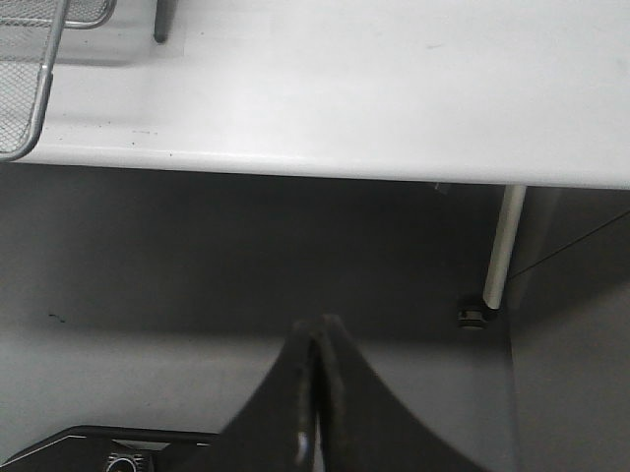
The spot at (457, 428) further away than the table seen at (345, 88)? yes
The spot at (590, 72) further away than the spot at (321, 238)? no
The spot at (374, 65) further away than the spot at (274, 389)? yes
The spot at (299, 412) further away than the spot at (490, 74)? no
